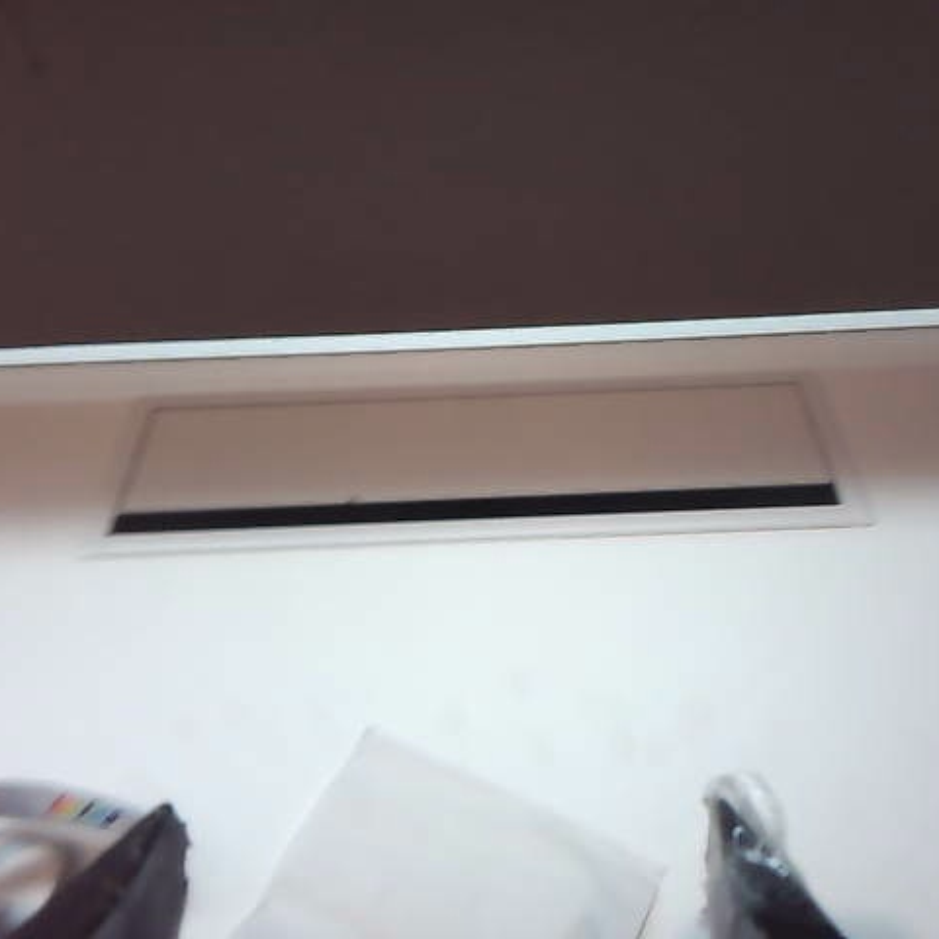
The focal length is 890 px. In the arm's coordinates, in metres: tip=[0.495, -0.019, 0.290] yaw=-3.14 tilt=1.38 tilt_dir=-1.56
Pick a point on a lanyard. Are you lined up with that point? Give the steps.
Lanyard: at (2, 859)
Where the gripper would land if lowered vertically: below the picture
Gap right in the picture ~ -0.200 m
Gap up in the picture ~ 0.094 m
Picture right, in the arm's axes = (cos(yaw), sin(yaw)) = (cos(-3.14), sin(-3.14)) = (-1.000, -0.002)
Picture up, in the arm's axes = (-sin(yaw), cos(yaw)) = (0.002, -1.000)
Move = gap right * picture right + gap up * picture up = -0.200 * (-1.000, -0.002) + 0.094 * (0.002, -1.000) = (0.200, -0.094) m
New position = tip + move = (0.495, -0.019) + (0.200, -0.094) = (0.695, -0.113) m
Length of the move = sqrt(0.200**2 + (-0.094)**2) = 0.221 m
Lined up (within 0.02 m)? 0.221 >= 0.02, so no
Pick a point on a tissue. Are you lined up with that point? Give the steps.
Tissue: at (454, 851)
Where the gripper would land if lowered vertically: below the picture
Gap right in the picture ~ -0.036 m
Gap up in the picture ~ 0.106 m
Picture right, in the arm's axes = (cos(yaw), sin(yaw)) = (cos(-3.14), sin(-3.14)) = (-1.000, -0.002)
Picture up, in the arm's axes = (-sin(yaw), cos(yaw)) = (0.002, -1.000)
Move = gap right * picture right + gap up * picture up = -0.036 * (-1.000, -0.002) + 0.106 * (0.002, -1.000) = (0.036, -0.106) m
New position = tip + move = (0.495, -0.019) + (0.036, -0.106) = (0.531, -0.125) m
Length of the move = sqrt(0.036**2 + (-0.106)**2) = 0.112 m
Lined up (within 0.02 m)? 0.112 >= 0.02, so no
